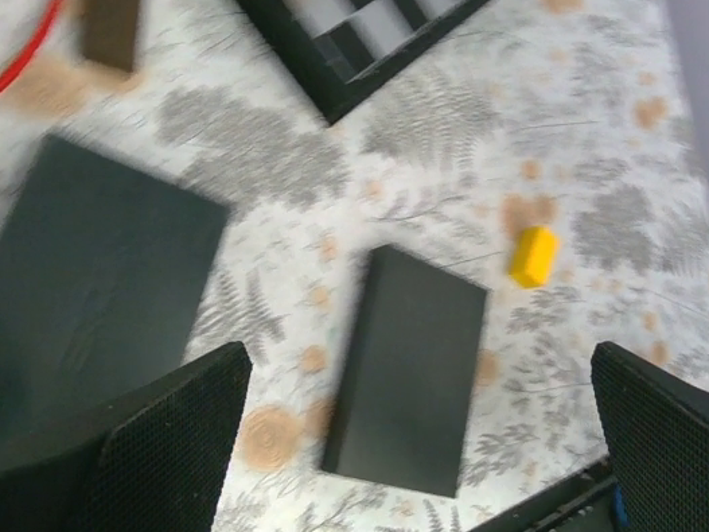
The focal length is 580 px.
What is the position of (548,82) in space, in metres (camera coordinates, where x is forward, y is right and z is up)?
(0.569, 0.198, 0.186)

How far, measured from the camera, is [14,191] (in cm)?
32.5

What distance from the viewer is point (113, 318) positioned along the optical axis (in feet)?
1.03

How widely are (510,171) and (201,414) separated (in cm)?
45.0

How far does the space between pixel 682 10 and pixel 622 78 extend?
0.765ft

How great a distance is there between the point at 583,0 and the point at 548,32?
0.09 metres

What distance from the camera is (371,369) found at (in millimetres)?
381

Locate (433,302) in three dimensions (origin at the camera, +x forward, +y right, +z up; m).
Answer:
(0.417, 0.059, -0.026)

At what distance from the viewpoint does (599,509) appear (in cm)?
49.9

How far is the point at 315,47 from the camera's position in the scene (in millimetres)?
392

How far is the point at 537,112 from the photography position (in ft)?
1.81

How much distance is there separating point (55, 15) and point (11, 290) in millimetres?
159

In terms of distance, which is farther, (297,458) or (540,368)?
(540,368)

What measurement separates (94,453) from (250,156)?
0.33 meters

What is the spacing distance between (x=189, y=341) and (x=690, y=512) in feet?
0.93

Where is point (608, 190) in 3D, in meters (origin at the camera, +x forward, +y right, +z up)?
(0.593, 0.274, 0.081)

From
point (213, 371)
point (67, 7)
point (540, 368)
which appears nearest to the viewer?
point (213, 371)

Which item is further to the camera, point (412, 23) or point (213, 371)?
point (412, 23)

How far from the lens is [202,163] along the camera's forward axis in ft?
1.24

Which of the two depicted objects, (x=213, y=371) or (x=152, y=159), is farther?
(x=152, y=159)

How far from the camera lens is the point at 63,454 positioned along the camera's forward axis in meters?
0.08

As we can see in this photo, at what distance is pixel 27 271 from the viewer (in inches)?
11.74

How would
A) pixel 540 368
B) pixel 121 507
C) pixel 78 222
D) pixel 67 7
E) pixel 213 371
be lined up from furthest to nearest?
pixel 540 368, pixel 67 7, pixel 78 222, pixel 213 371, pixel 121 507
